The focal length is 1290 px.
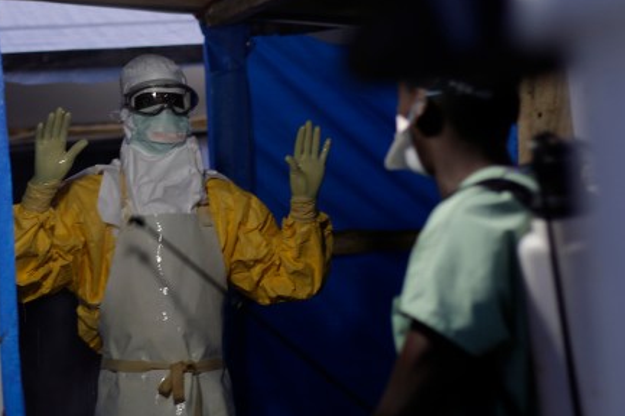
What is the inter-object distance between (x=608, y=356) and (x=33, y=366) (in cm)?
627

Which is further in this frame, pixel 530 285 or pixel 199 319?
pixel 199 319

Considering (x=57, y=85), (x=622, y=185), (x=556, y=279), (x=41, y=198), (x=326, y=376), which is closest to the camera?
(x=622, y=185)

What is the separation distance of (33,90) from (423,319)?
6.38 meters

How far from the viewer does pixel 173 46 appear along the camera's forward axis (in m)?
7.19

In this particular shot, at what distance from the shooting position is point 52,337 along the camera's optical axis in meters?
6.77

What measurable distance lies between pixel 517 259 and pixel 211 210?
9.33 feet

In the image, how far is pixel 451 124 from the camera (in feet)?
6.85

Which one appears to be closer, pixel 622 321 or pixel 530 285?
pixel 622 321

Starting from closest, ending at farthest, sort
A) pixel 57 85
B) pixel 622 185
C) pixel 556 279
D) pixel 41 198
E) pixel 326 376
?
1. pixel 622 185
2. pixel 556 279
3. pixel 41 198
4. pixel 326 376
5. pixel 57 85

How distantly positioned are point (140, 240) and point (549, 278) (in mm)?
2776

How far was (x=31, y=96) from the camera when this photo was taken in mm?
7938

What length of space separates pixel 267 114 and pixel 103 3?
0.92 m

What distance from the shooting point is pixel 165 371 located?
436 centimetres

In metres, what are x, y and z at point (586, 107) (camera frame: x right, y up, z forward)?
(0.18, 0.06, 0.86)

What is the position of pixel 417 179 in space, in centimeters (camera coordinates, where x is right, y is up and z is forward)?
(49, 13, 616)

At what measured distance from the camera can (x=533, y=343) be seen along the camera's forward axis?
6.19ft

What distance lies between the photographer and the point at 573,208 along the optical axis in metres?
1.80

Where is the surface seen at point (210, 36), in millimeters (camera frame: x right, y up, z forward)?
(-476, 795, 6002)

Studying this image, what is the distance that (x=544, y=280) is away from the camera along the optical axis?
1.84m

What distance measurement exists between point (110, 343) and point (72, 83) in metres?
3.24

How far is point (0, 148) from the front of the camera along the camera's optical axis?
313 cm

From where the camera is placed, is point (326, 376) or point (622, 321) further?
point (326, 376)
